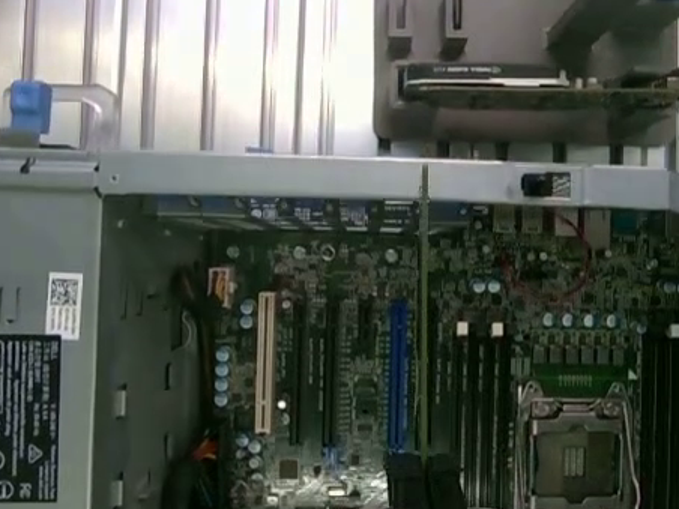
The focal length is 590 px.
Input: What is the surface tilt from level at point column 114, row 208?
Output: 88 deg.
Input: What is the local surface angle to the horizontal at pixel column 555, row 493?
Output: 3 deg.
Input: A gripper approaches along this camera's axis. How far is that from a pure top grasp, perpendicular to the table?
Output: 3 deg.
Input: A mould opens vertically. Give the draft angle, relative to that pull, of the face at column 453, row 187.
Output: 88 deg.
